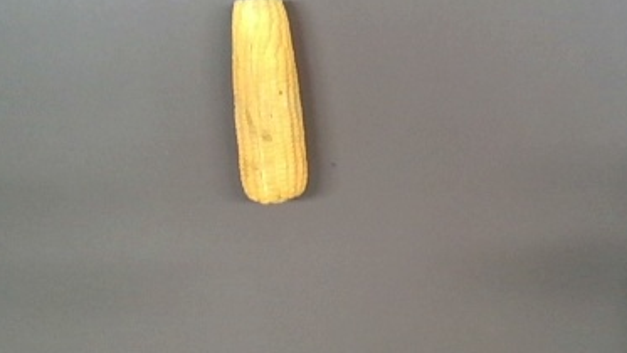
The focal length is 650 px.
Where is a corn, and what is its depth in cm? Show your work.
Location: (273, 153)
Endpoints: (233, 102), (300, 96)
Span in the image = √((300 - 233)² + (102 - 96)²) = 67 px
Physical span ≈ 4.9 cm
Depth = focal length × physical span / span in the image = 650 × 4.9 / 67 = 47.5 cm
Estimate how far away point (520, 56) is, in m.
0.50
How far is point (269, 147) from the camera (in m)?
0.47
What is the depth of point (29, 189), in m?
0.53
